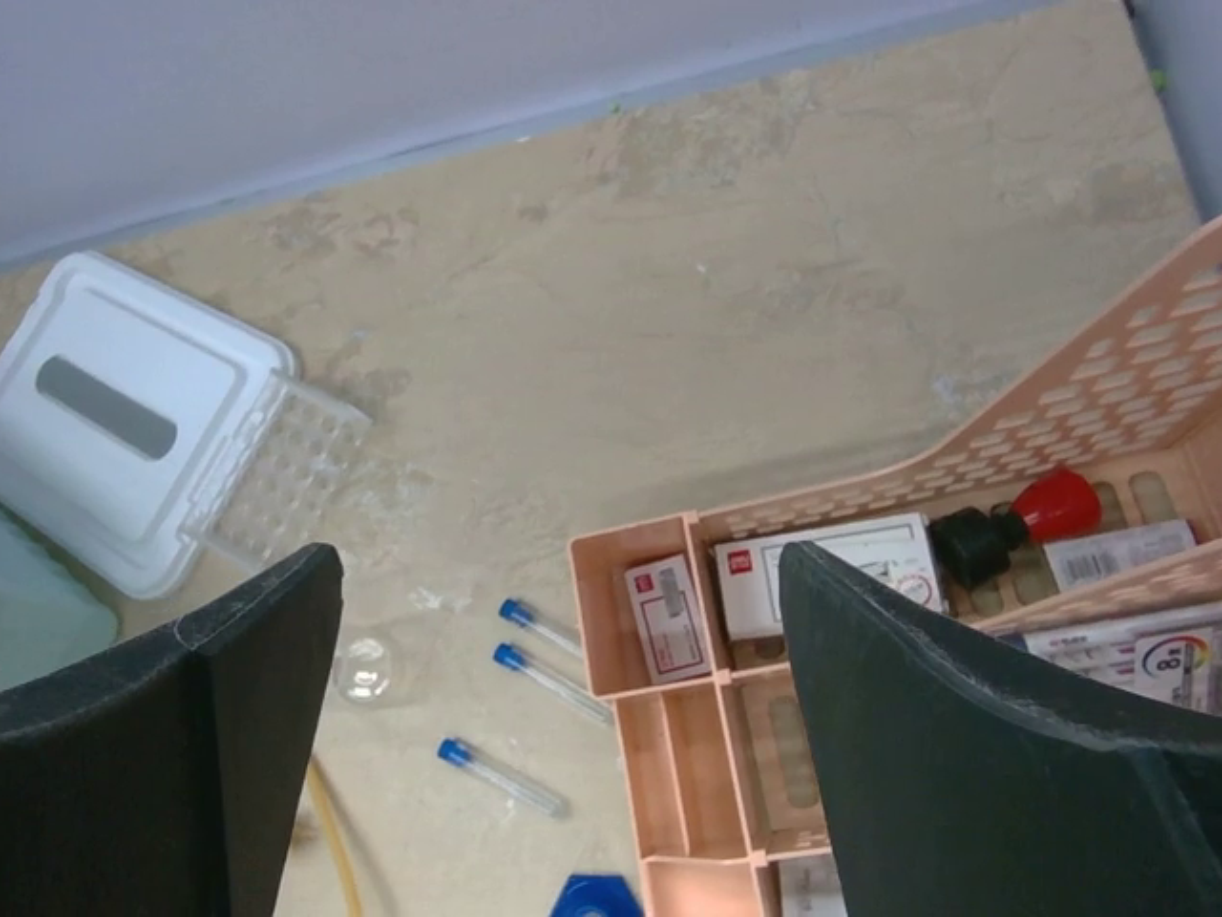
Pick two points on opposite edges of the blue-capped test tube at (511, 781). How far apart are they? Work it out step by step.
True span ≈ 8.6 cm
Endpoints: (440, 743), (566, 810)
Span in pixels = √((566 − 440)² + (810 − 743)²) = 143 px
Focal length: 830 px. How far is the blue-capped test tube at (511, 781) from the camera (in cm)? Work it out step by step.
Depth = focal length × true span ÷ span in pixels = 830 × 8.6 ÷ 143 = 49.9 cm
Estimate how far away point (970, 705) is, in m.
0.079
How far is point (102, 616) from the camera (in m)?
0.590
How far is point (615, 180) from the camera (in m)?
0.596
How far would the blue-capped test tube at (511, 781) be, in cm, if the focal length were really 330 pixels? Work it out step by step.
Depth = focal length × true span ÷ span in pixels = 330 × 8.6 ÷ 143 = 19.8 cm
